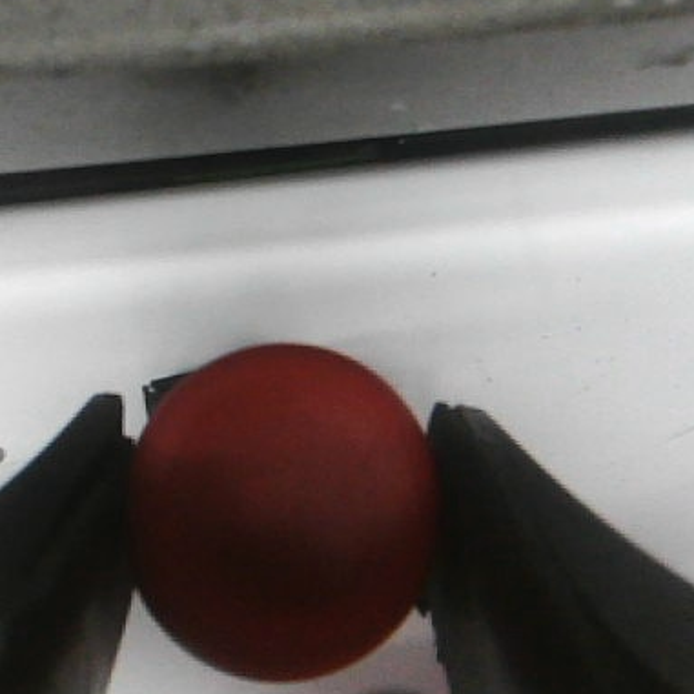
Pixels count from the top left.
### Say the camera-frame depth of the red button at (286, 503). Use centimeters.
About 10.3 cm.

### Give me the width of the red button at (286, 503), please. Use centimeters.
About 3.6 cm.

